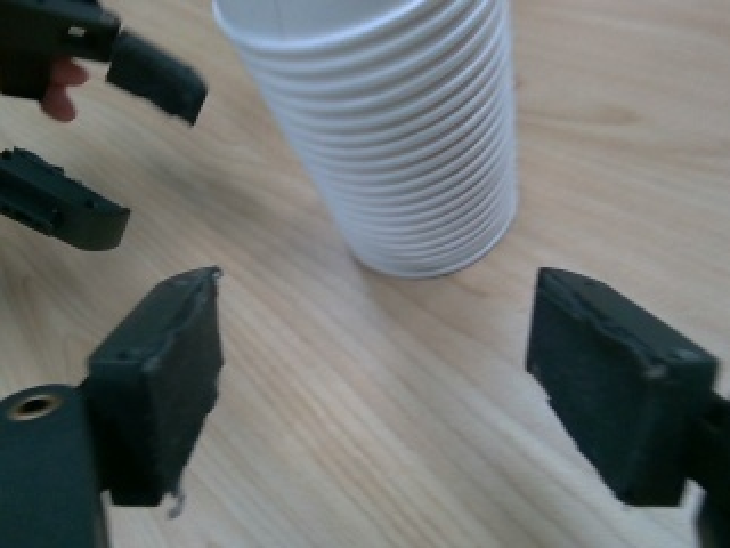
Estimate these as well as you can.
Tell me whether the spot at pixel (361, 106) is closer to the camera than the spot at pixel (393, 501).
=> yes
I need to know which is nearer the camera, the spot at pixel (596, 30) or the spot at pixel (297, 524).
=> Going with the spot at pixel (297, 524).
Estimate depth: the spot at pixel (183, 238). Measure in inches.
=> That's 9.4 inches.
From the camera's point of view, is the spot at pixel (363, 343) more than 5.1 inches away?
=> yes
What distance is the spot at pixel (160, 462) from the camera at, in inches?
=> 2.7 inches.
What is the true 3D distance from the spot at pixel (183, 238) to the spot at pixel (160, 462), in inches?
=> They're about 7.4 inches apart.
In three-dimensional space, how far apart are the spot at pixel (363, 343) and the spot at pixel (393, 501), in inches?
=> The distance is about 2.2 inches.
